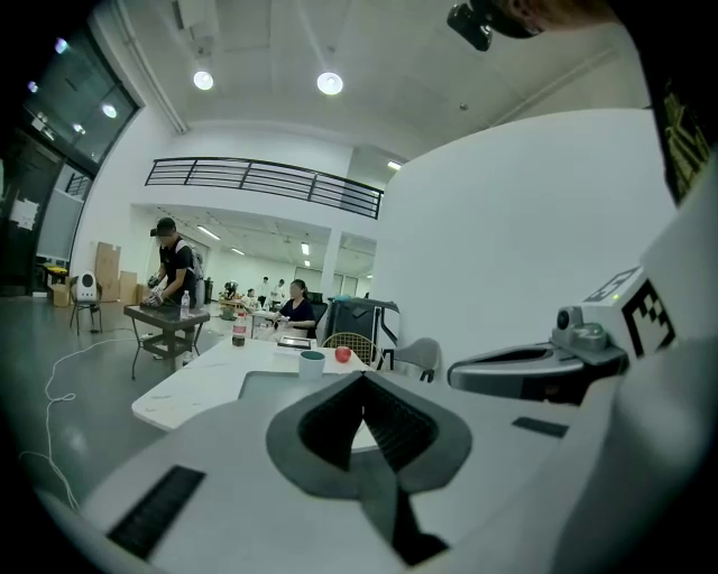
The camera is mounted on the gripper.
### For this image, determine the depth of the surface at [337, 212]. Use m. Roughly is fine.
Depth: 3.20 metres.

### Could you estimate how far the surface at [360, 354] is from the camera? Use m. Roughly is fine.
The camera is 1.58 metres from the surface at [360, 354].

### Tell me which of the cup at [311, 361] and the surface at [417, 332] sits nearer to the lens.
Closer: the cup at [311, 361]

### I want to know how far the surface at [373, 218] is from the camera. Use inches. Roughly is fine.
Roughly 135 inches from the viewpoint.

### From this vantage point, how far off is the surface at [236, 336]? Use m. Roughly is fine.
The surface at [236, 336] sits about 0.66 metres away.

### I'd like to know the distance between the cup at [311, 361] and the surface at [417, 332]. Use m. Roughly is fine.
Estimated: 1.49 metres.

